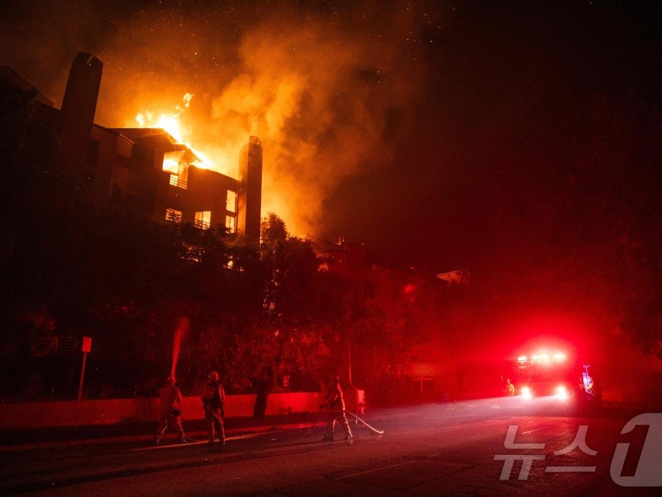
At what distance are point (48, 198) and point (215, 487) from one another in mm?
14813

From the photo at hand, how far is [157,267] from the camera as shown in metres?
19.4

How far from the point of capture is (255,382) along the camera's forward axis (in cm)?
2366

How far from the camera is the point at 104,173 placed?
30.3 meters

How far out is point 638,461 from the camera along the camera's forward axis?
907cm

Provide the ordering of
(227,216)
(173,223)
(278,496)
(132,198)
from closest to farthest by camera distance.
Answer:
(278,496), (173,223), (132,198), (227,216)

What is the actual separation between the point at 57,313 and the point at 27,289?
1.43 meters

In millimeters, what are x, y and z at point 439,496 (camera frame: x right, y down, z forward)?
(1558, 3545, 6391)

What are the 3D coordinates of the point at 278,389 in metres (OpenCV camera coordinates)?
(-2.96, 7.90, 25.01)

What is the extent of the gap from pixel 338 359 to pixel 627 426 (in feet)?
60.7

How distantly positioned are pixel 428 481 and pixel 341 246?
112ft

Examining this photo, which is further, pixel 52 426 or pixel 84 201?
pixel 84 201

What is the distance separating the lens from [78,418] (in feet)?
50.1

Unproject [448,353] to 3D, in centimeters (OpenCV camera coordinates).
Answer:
(1240, 1109, 4716)

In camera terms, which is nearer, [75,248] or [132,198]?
[75,248]

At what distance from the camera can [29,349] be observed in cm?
1730

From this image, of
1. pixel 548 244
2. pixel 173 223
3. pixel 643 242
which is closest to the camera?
pixel 643 242

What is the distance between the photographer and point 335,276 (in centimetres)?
2570

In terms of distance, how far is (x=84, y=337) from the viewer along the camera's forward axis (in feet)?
46.7

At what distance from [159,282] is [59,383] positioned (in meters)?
6.31

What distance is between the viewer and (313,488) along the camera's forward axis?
6712 mm

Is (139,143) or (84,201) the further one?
(139,143)

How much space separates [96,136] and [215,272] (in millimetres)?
16424
